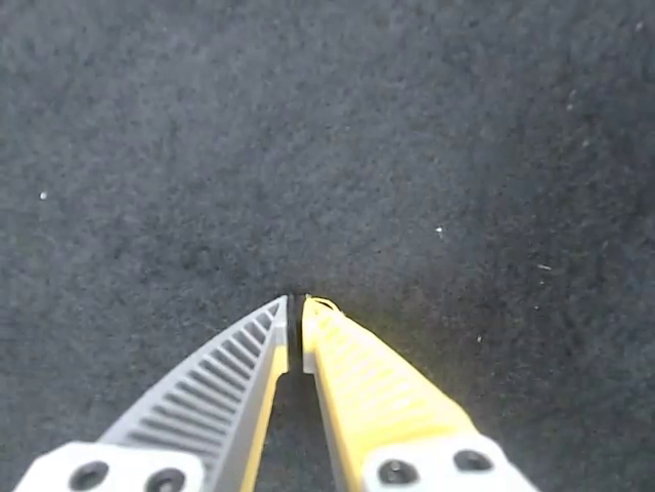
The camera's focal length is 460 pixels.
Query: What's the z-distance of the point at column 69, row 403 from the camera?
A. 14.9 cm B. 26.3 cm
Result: A. 14.9 cm
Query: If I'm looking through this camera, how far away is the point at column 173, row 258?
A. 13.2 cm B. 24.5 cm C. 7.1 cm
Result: A. 13.2 cm
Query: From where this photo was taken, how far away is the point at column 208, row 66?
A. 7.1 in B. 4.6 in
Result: B. 4.6 in
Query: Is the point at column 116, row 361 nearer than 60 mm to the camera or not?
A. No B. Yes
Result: A. No
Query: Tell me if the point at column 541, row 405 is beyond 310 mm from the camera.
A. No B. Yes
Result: A. No
